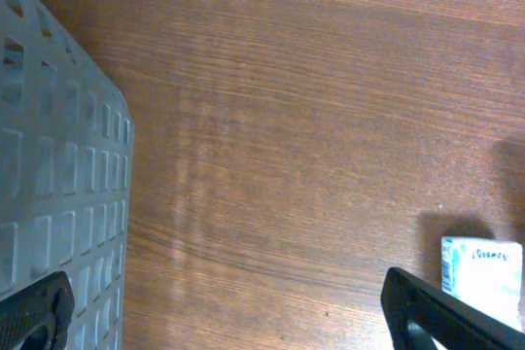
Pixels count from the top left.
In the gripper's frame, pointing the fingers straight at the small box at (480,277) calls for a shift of 0.204m right and 0.114m down.
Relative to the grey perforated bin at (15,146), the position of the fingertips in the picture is lower.
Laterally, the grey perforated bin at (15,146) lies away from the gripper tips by 0.084m left.
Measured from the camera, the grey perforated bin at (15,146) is 0.124m away.
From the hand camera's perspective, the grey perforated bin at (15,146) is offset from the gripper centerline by 0.028m up.
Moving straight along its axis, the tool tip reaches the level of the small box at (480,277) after 0.121m.
